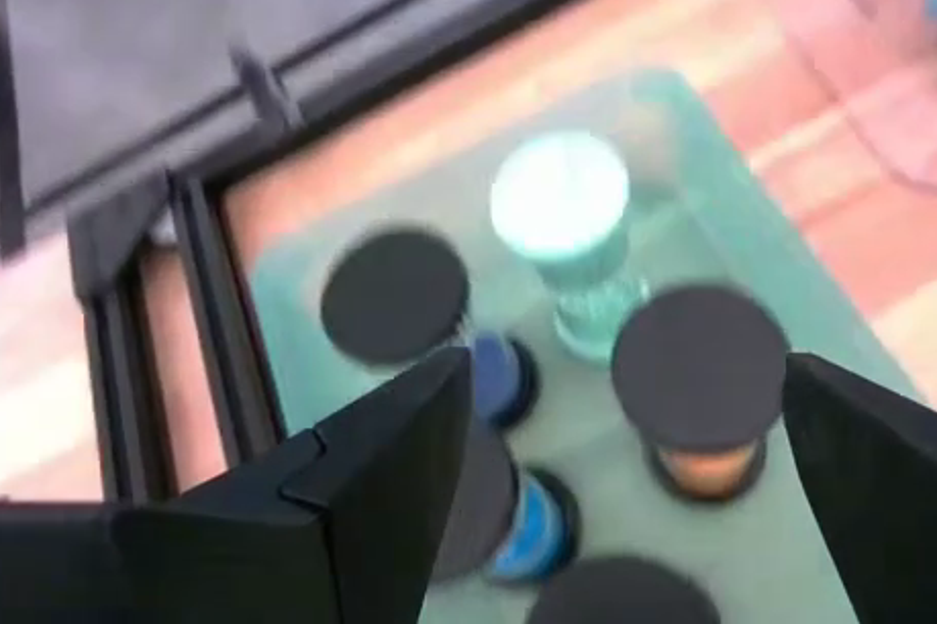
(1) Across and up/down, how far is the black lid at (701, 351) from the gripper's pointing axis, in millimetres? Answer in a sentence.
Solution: To line the gripper up with the black lid at (701, 351) in its own frame, it should move 26 mm to the right and 25 mm down.
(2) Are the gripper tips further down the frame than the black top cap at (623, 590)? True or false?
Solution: False.
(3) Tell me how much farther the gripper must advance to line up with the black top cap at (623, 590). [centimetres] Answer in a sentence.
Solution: Along the gripper's pointing direction, the black top cap at (623, 590) lies ahead of the fingertips by 2.0 cm.
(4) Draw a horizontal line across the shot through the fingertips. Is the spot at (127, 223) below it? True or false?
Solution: False.
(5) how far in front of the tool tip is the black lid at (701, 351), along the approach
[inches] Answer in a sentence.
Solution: Measured along the approach axis, the fingertips are short of the black lid at (701, 351) by 2.3 in.
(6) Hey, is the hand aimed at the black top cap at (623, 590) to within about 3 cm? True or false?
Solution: false
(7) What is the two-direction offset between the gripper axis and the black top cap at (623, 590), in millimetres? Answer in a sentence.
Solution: The alignment correction needed for the black top cap at (623, 590) in the gripper's frame is 4 mm to the right and 67 mm down.
